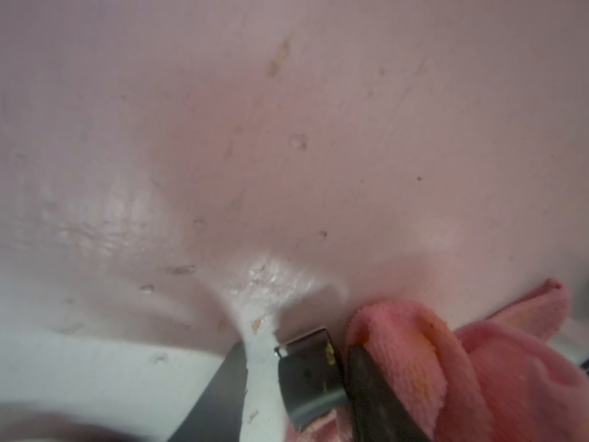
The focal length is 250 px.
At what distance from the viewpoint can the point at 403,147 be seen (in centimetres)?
7.0

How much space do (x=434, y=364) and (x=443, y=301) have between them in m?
0.04

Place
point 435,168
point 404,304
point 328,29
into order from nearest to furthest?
point 328,29, point 435,168, point 404,304

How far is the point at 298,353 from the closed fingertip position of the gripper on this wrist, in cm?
0.4

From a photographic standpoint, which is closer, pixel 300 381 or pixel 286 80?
pixel 286 80

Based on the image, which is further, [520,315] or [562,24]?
[520,315]

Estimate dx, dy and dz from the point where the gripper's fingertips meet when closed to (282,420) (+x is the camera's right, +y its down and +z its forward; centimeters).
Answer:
(-0.6, 4.9, 3.5)

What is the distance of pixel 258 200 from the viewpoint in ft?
0.22

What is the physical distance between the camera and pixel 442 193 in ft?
0.27

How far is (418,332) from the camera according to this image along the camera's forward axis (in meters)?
0.09

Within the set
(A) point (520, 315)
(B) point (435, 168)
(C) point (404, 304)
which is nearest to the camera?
(B) point (435, 168)

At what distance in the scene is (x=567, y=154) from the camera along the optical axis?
3.45 inches

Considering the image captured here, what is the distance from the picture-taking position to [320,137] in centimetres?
6.3

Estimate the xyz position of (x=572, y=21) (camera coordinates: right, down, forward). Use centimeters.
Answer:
(7.4, -5.0, 6.5)

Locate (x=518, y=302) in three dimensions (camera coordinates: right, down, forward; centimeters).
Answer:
(12.2, 4.1, 13.4)

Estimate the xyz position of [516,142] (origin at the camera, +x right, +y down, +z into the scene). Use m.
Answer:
(0.072, -0.024, 0.079)

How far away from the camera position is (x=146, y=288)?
0.07 m

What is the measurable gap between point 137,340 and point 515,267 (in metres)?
0.16

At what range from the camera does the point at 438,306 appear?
11.6cm

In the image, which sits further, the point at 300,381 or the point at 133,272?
the point at 300,381

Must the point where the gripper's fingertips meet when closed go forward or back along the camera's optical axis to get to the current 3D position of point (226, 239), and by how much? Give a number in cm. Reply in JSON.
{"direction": "back", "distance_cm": 2.6}

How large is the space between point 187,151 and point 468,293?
13.0 centimetres

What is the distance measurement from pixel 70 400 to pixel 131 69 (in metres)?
0.10

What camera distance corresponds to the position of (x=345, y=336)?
0.352 ft

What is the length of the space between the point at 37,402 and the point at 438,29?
157 mm

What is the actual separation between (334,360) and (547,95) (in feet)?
0.35

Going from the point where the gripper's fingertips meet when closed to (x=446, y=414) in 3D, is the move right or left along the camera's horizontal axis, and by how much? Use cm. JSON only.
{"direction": "right", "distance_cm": 5.2}
